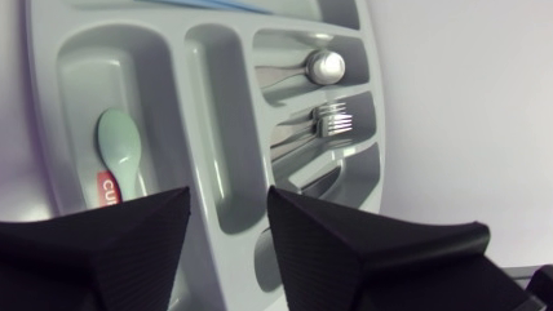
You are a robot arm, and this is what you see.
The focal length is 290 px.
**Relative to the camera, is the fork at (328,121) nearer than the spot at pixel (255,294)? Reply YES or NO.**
NO

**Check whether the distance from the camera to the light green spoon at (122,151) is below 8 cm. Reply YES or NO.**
NO

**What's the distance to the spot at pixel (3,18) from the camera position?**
8.4 cm

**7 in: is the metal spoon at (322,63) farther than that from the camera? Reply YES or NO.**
YES

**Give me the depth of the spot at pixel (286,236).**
9.0 cm

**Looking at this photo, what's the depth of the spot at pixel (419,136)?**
66.2 cm

